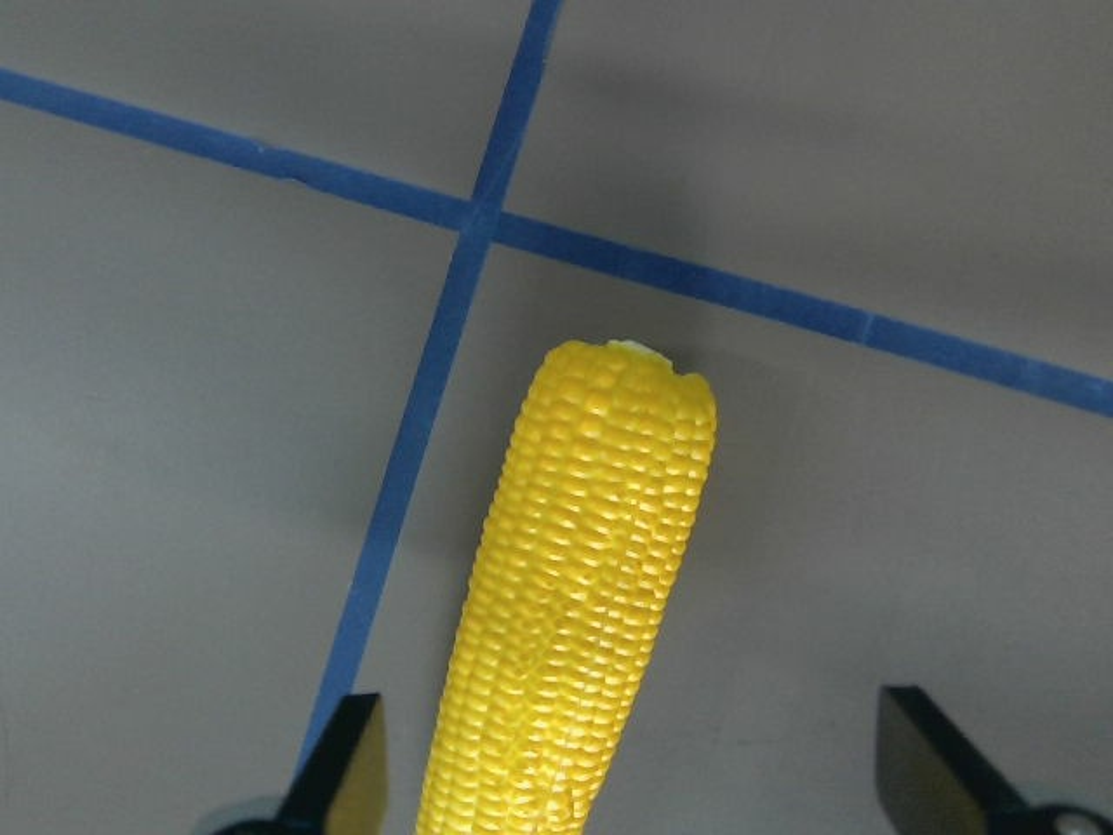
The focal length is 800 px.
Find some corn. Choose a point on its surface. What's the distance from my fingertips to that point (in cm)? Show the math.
Where the fingertips would meet: pixel (623, 709), depth ≈ 16.0 cm
Corn: pixel (609, 456), depth ≈ 19.1 cm
Forward = object depth − fingertip depth = 19.1 − 16.0 = 3.1 cm
Right of the fingertips ≈ -0.1 cm
Down from the fingertips ≈ -4.9 cm
Total distance = √(forward² + right² + down²) = √(3.1² + (-0.1)² + (-4.9)²) = 5.8 cm
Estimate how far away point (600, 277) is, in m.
0.236
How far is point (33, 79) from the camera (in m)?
0.258
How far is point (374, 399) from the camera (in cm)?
24.2
